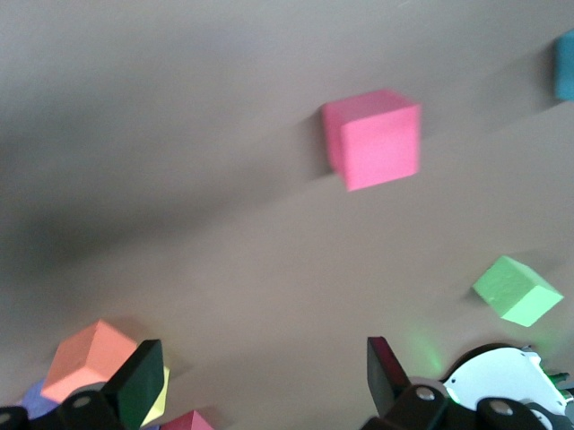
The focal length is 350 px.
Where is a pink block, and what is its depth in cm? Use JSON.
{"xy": [371, 127], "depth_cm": 26.2}
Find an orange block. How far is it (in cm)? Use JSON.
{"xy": [92, 354], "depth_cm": 36.0}
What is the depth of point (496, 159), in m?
0.373
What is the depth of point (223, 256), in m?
0.376
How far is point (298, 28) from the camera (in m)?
0.270
